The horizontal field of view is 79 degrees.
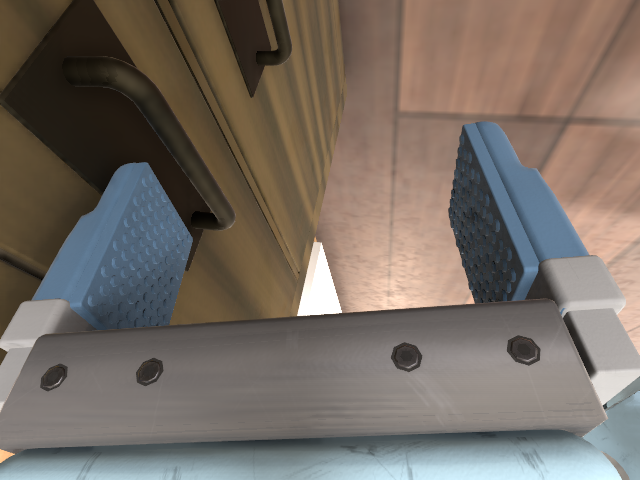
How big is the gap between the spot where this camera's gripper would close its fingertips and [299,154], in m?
0.212

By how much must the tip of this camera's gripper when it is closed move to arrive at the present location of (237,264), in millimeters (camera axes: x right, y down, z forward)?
(-45, 32, 102)

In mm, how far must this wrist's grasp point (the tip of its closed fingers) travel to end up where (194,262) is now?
82

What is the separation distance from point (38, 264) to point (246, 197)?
0.450ft

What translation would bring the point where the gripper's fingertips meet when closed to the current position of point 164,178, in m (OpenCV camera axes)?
(-0.057, -0.007, 0.021)

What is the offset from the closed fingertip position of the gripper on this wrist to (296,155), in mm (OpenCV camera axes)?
(-16, -54, 196)

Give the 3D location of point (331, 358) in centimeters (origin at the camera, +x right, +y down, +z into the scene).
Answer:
(0.2, 1.9, 6.3)

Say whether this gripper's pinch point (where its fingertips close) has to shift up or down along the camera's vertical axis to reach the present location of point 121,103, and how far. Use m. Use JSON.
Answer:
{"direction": "up", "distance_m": 0.027}

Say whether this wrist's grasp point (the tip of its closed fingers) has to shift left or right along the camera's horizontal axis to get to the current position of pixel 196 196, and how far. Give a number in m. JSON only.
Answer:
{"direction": "left", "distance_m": 0.052}

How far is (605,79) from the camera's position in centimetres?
47.2

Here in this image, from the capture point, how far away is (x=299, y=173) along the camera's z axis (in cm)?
34.0

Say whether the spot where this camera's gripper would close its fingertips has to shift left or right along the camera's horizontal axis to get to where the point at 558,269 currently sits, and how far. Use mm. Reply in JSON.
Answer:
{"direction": "right", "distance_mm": 49}

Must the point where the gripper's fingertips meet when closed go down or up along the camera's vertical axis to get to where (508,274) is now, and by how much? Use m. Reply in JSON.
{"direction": "down", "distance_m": 0.024}

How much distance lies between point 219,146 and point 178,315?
0.085m

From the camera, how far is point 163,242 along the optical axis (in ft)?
0.413

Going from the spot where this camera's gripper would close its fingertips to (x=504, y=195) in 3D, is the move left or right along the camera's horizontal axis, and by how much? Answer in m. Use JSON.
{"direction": "right", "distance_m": 0.047}

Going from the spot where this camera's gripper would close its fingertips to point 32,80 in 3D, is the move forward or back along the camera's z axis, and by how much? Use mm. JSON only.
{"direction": "back", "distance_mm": 34}

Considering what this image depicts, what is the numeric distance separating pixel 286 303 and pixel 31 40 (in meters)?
0.272

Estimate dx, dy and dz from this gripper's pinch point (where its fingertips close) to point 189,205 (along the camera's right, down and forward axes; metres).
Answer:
(-0.053, 0.002, 0.041)

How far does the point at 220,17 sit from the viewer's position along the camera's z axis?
183mm
